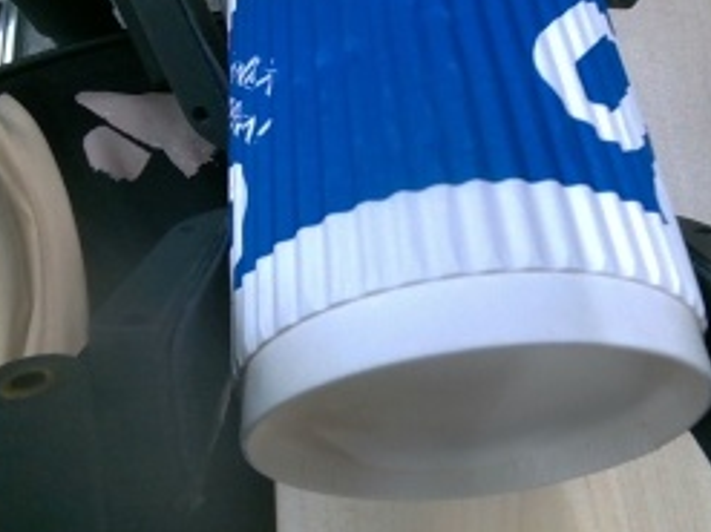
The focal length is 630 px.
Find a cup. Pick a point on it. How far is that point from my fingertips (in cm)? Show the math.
Where the fingertips would meet: pixel (431, 248), depth ≈ 11.2 cm
Cup: pixel (470, 314), depth ≈ 5.6 cm
Forward = object depth − fingertip depth = 5.6 − 11.2 = -5.6 cm
Right of the fingertips ≈ -0.1 cm
Down from the fingertips ≈ 0.3 cm
Distance = √(forward² + right² + down²) = √((-5.6)² + (-0.1)² + 0.3²) = 5.6 cm
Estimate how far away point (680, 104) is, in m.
0.179
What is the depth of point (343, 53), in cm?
7.0
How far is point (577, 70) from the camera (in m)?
0.071
